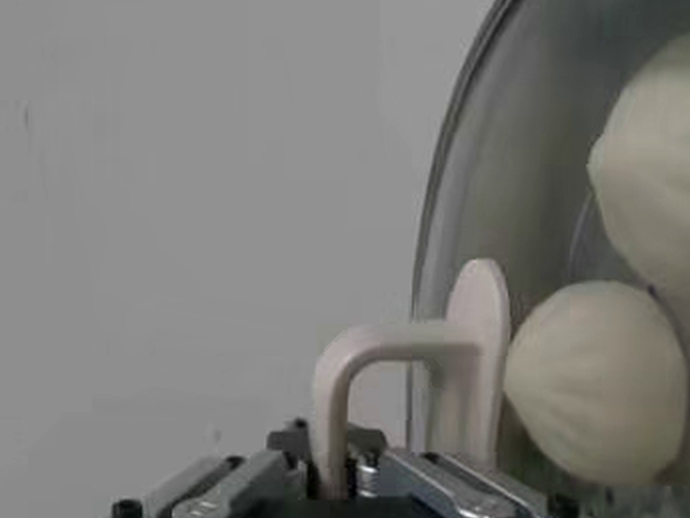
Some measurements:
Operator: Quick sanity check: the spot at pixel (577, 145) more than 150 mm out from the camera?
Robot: Yes
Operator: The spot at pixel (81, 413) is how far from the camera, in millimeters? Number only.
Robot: 459
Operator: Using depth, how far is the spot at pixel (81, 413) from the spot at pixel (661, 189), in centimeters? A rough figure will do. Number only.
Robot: 41
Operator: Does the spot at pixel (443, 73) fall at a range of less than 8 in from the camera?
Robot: No
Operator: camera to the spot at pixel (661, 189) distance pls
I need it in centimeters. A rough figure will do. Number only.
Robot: 19
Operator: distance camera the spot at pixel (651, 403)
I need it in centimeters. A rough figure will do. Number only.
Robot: 23
